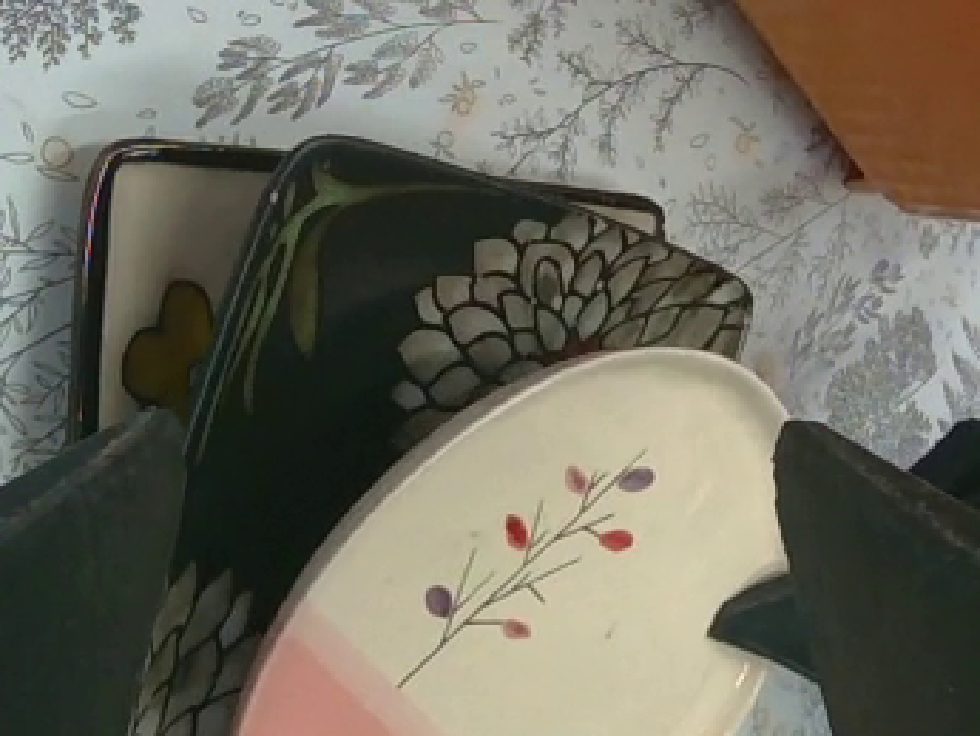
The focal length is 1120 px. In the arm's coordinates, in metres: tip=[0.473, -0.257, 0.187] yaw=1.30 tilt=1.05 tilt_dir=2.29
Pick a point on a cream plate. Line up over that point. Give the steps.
Cream plate: at (492, 694)
Spot straight below the gripper: (13, 343)
Offset right in the picture: about 0.117 m
Offset up in the picture: about -0.106 m
Picture right, in the arm's axes = (cos(yaw), sin(yaw)) = (cos(1.30), sin(1.30)) = (0.267, 0.964)
Picture up, in the arm's axes = (-sin(yaw), cos(yaw)) = (-0.964, 0.267)
Move = offset right * picture right + offset up * picture up = 0.117 * (0.267, 0.964) + (-0.106) * (-0.964, 0.267) = (0.133, 0.084) m
New position = tip + move = (0.473, -0.257) + (0.133, 0.084) = (0.606, -0.173) m
Distance to move = sqrt(0.133^2 + 0.084^2) = 0.157 m
Lined up to begin with (within 0.02 m)? 0.157 >= 0.02, so no
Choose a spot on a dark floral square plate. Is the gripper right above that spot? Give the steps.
Dark floral square plate: at (404, 282)
Spot straight below the gripper: (13, 343)
Offset right in the picture: about 0.079 m
Offset up in the picture: about 0.014 m
Picture right, in the arm's axes = (cos(yaw), sin(yaw)) = (cos(1.30), sin(1.30)) = (0.267, 0.964)
Picture up, in the arm's axes = (-sin(yaw), cos(yaw)) = (-0.964, 0.267)
Move = offset right * picture right + offset up * picture up = 0.079 * (0.267, 0.964) + 0.014 * (-0.964, 0.267) = (0.008, 0.080) m
New position = tip + move = (0.473, -0.257) + (0.008, 0.080) = (0.481, -0.177) m
Distance to move = sqrt(0.008^2 + 0.080^2) = 0.080 m
Lined up (within 0.02 m)? 0.080 >= 0.02, so no
